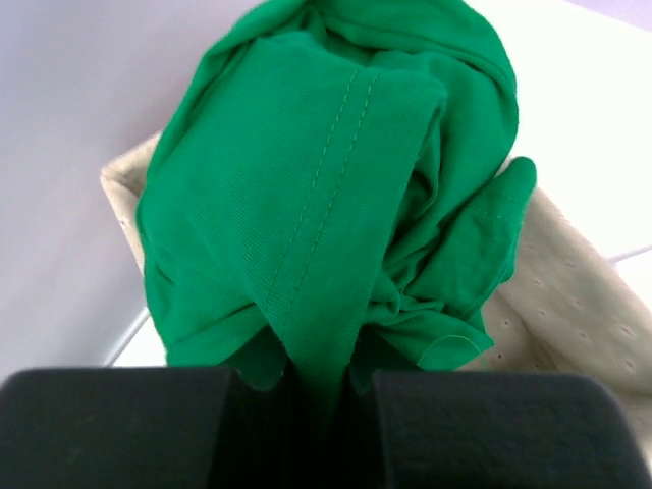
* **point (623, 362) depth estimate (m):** 0.25
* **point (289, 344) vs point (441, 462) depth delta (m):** 0.05
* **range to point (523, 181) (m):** 0.13
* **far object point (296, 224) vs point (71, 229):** point (71, 229)
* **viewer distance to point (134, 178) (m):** 0.30
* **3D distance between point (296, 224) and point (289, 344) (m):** 0.03
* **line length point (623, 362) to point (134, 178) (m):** 0.36
